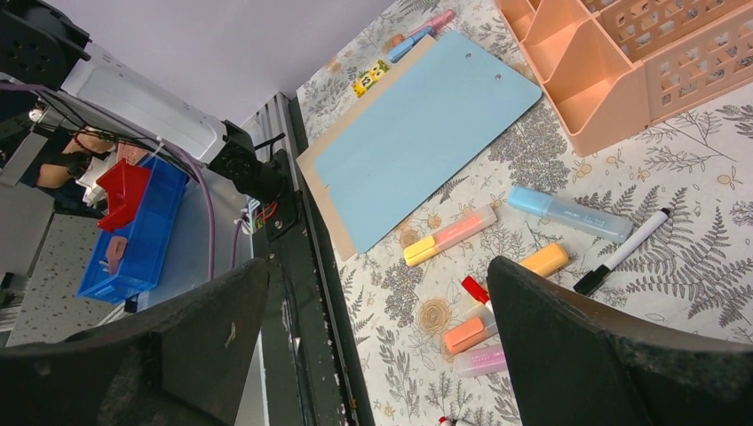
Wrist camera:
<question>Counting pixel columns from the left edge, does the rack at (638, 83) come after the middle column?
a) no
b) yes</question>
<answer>b</answer>
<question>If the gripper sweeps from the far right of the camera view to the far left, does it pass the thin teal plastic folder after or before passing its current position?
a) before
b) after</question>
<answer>a</answer>
